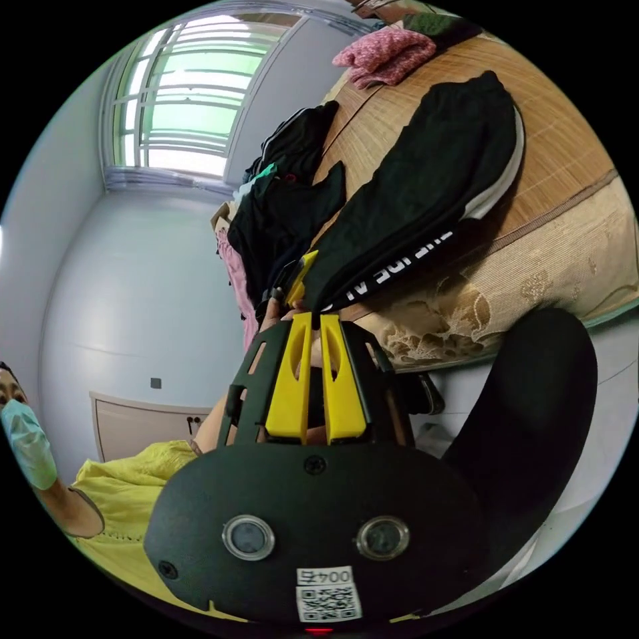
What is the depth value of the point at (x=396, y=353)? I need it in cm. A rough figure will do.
25

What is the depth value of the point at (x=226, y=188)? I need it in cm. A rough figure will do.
165

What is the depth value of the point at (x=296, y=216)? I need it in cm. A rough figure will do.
50

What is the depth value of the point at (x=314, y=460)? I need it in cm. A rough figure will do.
5

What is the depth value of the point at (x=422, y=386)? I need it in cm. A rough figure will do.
55

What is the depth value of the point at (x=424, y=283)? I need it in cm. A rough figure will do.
19

